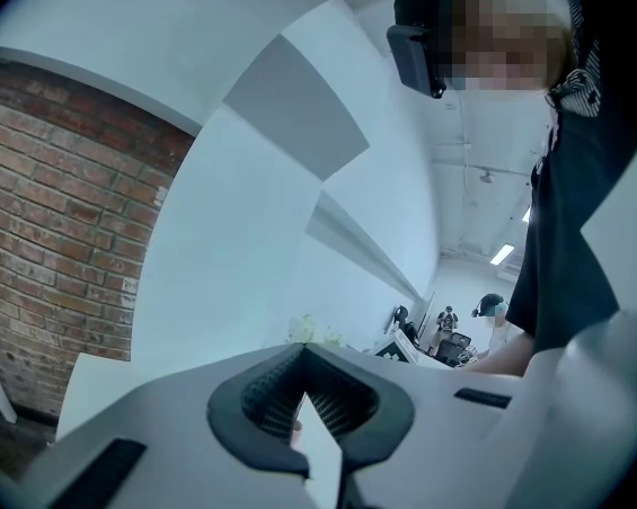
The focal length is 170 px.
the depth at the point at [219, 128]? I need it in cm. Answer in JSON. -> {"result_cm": 31.0}
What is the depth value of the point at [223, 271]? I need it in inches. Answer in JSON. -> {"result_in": 15.7}
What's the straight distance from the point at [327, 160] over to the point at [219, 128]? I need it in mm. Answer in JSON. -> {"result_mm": 321}
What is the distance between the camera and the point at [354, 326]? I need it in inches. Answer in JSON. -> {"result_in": 58.1}
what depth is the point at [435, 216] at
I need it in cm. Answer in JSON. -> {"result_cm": 259.7}
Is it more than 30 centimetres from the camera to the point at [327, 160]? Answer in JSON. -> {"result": true}
